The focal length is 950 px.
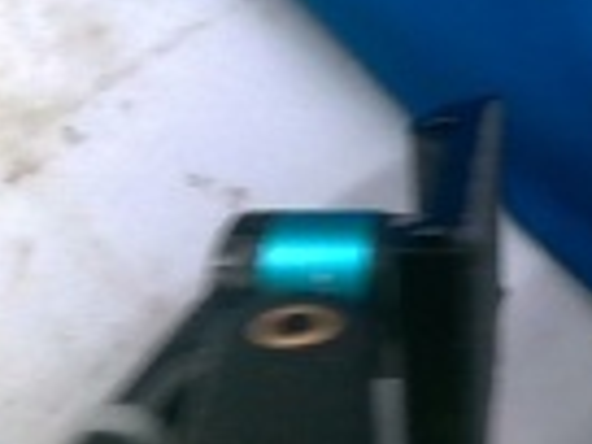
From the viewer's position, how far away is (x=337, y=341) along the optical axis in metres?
0.07

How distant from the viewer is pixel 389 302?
76mm

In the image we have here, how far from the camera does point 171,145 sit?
11.8 centimetres

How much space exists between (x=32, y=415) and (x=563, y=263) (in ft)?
0.18

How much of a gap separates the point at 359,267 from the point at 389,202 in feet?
0.12

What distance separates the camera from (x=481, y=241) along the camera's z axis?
0.07 meters

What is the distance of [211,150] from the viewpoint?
0.385 feet

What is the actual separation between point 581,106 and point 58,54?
63 millimetres

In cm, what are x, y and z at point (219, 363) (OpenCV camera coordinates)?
(-0.5, 1.0, 7.1)

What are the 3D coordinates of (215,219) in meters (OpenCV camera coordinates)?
(-0.008, 0.000, 0.114)

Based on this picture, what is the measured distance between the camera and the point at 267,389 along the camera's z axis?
2.65 inches

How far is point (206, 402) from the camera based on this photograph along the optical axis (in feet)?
0.22

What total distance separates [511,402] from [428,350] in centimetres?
3.5

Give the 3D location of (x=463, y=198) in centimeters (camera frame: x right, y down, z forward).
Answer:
(1.4, -0.2, 7.9)

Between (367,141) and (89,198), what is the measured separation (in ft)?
0.10

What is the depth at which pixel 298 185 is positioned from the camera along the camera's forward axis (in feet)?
0.38

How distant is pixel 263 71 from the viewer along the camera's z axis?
0.401 feet

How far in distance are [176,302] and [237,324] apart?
3.5 cm
